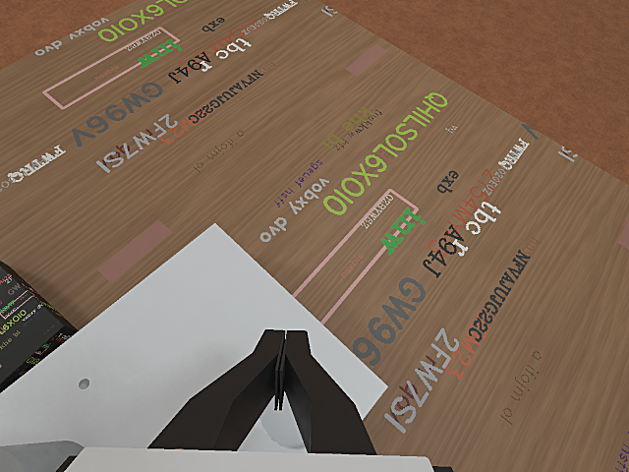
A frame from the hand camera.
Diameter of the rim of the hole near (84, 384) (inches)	0.3
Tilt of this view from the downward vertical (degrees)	27
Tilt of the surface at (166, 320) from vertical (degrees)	90
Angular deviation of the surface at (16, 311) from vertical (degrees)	90
